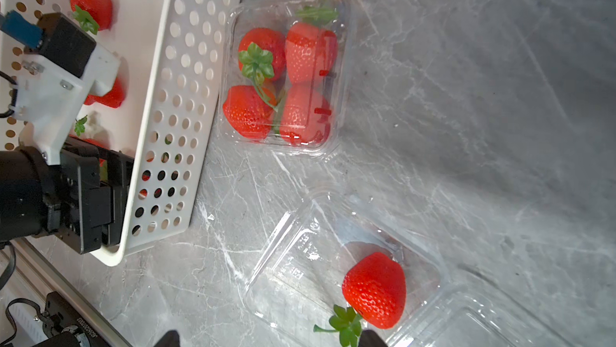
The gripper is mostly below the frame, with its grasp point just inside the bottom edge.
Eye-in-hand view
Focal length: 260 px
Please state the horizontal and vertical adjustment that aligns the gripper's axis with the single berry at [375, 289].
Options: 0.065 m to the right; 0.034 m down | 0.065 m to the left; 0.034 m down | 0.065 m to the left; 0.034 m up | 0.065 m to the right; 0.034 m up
0.065 m to the right; 0.034 m down
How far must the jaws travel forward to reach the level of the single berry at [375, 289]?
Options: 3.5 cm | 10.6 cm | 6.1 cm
6.1 cm
